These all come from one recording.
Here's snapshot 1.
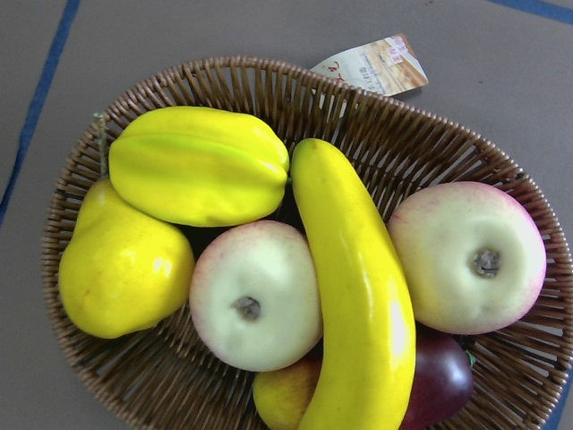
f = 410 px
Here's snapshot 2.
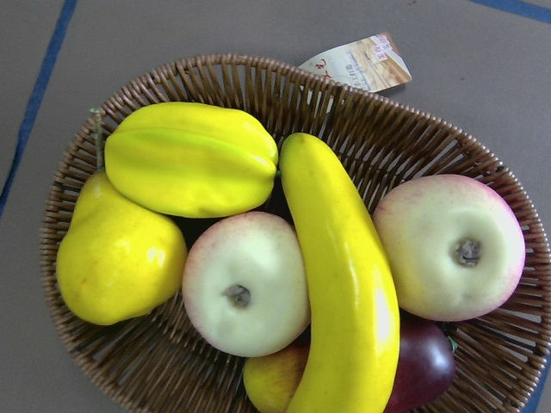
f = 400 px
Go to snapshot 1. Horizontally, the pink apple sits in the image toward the right.
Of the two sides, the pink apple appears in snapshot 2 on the right.
